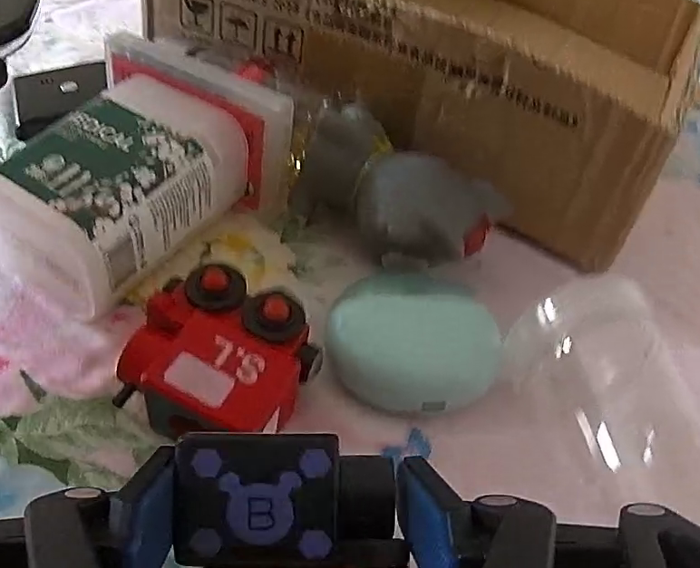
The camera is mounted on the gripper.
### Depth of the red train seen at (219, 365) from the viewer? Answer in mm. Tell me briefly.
182 millimetres, roughly.

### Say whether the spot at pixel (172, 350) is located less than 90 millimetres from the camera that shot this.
no

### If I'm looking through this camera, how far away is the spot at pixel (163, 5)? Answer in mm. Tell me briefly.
Somewhere near 298 millimetres.

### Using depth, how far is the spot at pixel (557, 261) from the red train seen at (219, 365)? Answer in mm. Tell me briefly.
Looks like 158 millimetres.

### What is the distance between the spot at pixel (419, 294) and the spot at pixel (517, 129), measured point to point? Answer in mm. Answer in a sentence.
It's about 80 millimetres.

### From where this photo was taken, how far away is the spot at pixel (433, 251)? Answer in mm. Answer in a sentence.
The camera is 227 millimetres from the spot at pixel (433, 251).

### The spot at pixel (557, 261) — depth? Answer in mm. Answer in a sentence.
The depth is 276 millimetres.

